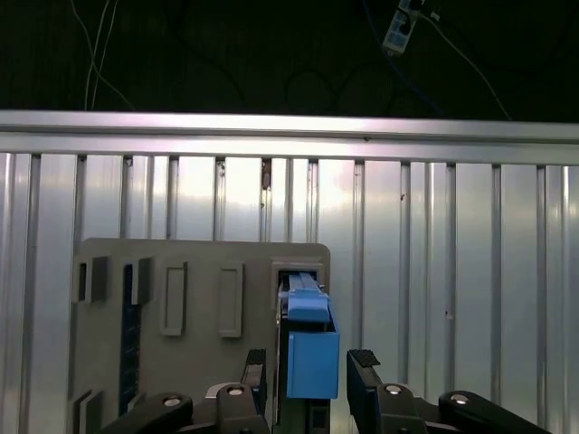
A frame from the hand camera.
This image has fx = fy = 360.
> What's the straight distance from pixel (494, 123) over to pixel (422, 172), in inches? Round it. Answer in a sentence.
The 3D distance between pixel (494, 123) and pixel (422, 172) comes to 3 in.
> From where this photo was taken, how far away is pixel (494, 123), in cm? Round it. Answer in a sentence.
Relative to the camera, pixel (494, 123) sits at a depth of 31 cm.
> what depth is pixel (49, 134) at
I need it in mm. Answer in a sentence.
Pixel (49, 134) is at a depth of 306 mm.
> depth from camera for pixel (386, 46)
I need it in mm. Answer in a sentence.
The z-distance from the camera to pixel (386, 46) is 1148 mm.
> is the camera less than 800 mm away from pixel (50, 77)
No
